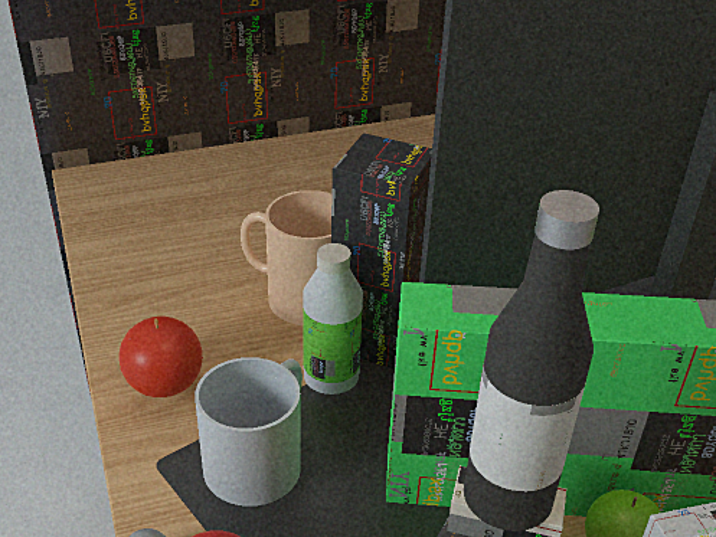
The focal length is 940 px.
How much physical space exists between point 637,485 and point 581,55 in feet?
1.144

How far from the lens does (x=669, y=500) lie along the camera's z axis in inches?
30.72

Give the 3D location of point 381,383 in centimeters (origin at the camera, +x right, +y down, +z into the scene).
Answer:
(2.3, 11.4, 92.2)

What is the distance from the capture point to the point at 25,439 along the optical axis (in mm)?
1707

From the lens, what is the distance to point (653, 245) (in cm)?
91.6

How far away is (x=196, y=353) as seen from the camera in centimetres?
87.5

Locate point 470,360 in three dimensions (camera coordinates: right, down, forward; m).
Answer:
(0.084, 0.069, 0.699)

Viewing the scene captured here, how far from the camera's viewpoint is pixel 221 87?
123.8cm

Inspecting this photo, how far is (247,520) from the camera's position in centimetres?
78.2

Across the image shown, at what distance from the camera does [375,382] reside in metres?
0.923

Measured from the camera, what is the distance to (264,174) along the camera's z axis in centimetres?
123.0
